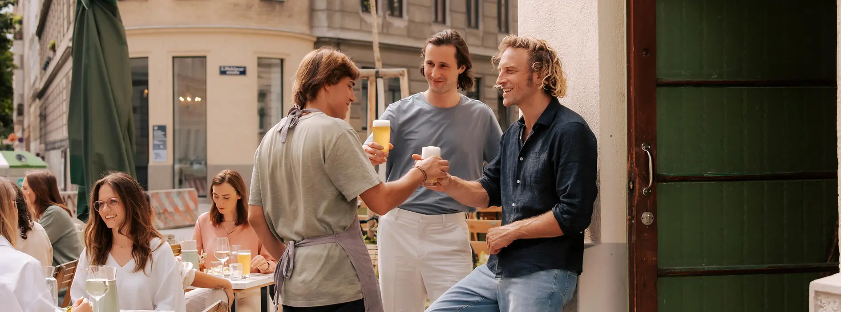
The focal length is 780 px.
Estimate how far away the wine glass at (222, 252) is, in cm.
528.1
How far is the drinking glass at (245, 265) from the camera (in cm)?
516.4
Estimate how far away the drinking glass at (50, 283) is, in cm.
320.7
